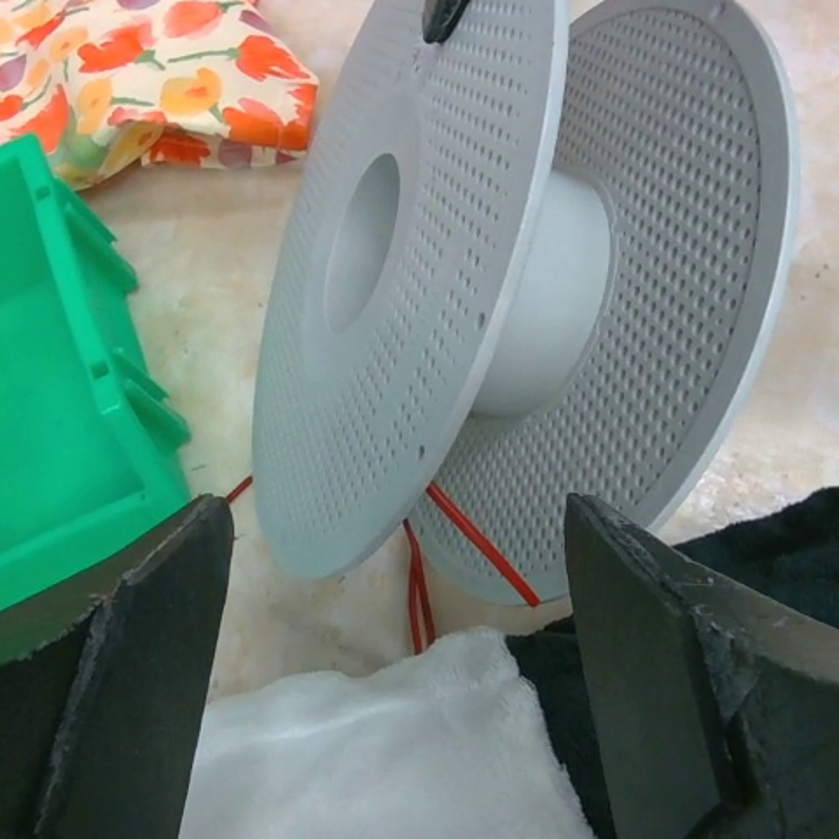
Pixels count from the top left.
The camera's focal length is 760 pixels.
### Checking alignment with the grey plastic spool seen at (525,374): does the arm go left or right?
right

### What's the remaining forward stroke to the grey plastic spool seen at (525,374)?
Close to 69 mm.

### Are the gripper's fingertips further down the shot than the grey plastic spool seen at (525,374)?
Yes.

